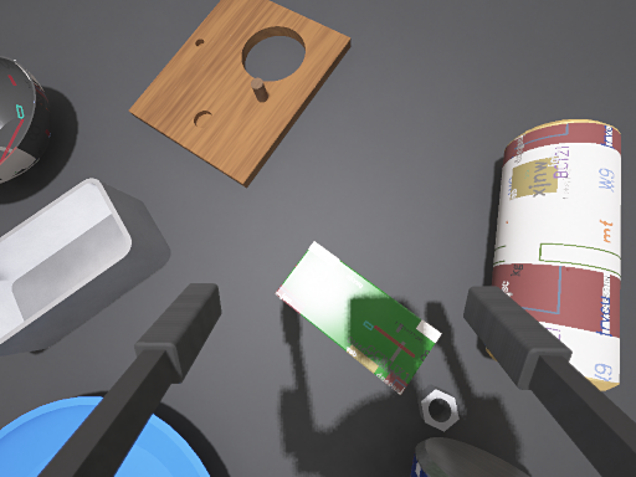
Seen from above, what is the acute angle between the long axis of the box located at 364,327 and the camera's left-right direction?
37°.
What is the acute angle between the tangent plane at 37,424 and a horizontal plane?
39°.
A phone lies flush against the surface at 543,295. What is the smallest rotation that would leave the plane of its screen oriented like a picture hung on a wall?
53°.
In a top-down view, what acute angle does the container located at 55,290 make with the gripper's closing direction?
36°.
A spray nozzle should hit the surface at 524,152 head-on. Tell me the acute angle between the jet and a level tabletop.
25°.
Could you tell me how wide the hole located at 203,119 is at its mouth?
1.6 centimetres.
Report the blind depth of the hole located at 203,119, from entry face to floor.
0.4 centimetres.
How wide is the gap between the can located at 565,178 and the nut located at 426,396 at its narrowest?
3.2 centimetres.
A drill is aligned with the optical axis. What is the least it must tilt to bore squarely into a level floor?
13°.
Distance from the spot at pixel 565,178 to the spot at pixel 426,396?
14.0 centimetres.
